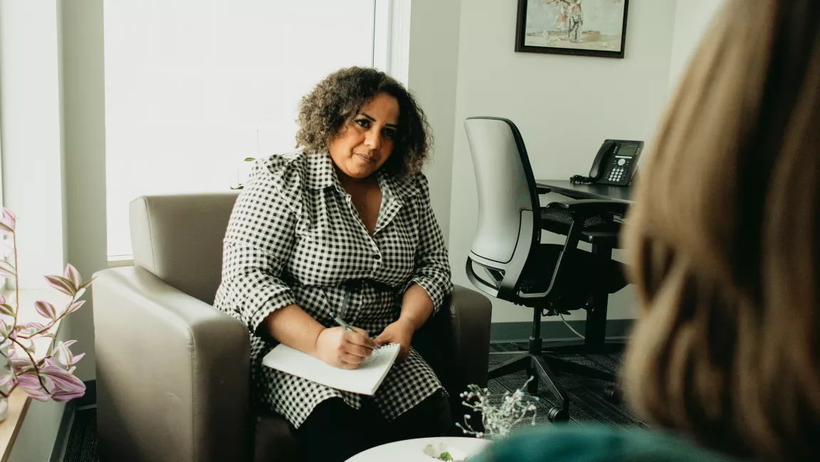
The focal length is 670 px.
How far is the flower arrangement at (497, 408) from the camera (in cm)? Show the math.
Endpoints: (461, 401), (539, 401)
Physical span ≈ 14.3 cm
Span in pixels = 539 - 461 = 78 px
Depth = focal length × physical span / span in pixels = 670 × 14.3 / 78 = 122.8 cm
